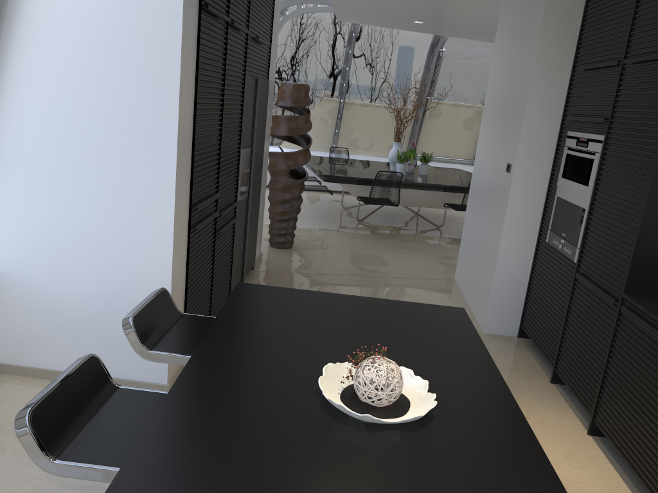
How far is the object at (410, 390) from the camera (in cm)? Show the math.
Edge pixels: (320, 388), (436, 397)
Real size ≈ 33.4 cm
Size in pixels = √((436 - 320)² + (397 - 388)²) = 116 px
Focal length ≈ 570 px
Depth = focal length · real size / size in pixels = 570 · 33.4 / 116 = 164.1 cm
